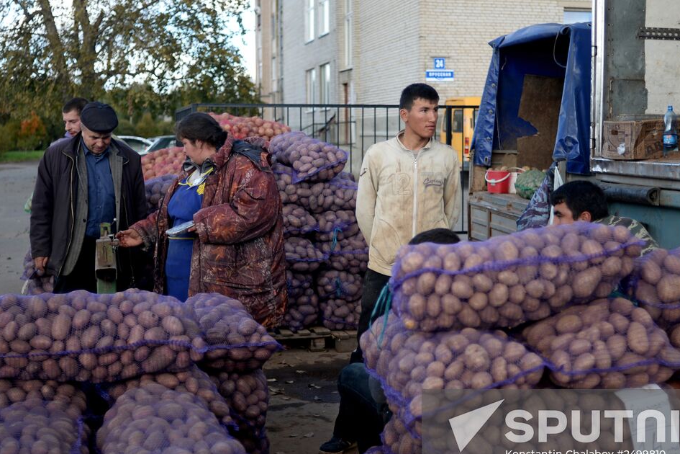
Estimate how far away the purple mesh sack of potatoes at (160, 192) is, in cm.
737.9
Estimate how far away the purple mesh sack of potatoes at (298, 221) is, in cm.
752.7
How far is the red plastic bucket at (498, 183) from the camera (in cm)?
809.4
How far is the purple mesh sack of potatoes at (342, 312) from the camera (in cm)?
770.7
